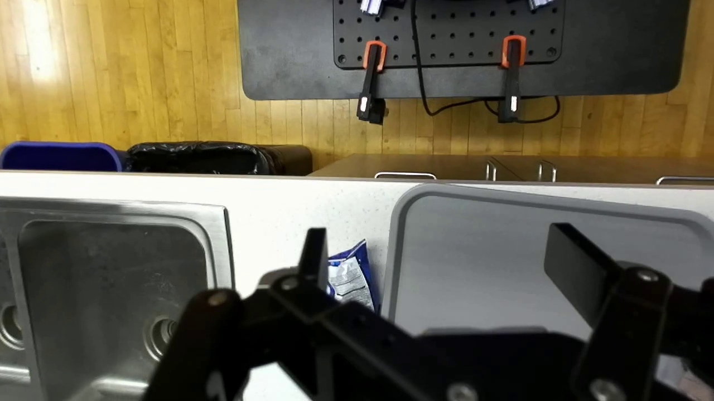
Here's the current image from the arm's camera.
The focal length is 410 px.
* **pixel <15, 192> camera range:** 69 cm
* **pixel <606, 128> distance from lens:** 130 cm
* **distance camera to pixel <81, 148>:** 119 cm
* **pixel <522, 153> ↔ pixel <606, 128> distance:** 26 cm
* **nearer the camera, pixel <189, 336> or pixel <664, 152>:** pixel <189, 336>
